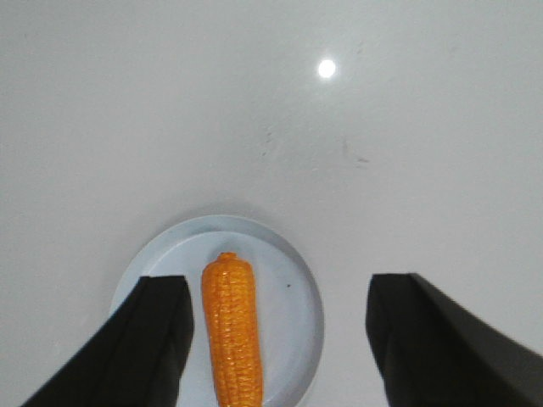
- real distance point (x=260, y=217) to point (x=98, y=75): 8.6in.
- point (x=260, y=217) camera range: 15.2in.
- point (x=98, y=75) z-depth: 16.7in.
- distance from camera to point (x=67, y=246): 15.5in.
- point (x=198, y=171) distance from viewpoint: 15.7in.
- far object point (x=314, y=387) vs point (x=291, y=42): Point (x=291, y=42).
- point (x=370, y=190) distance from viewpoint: 15.1in.
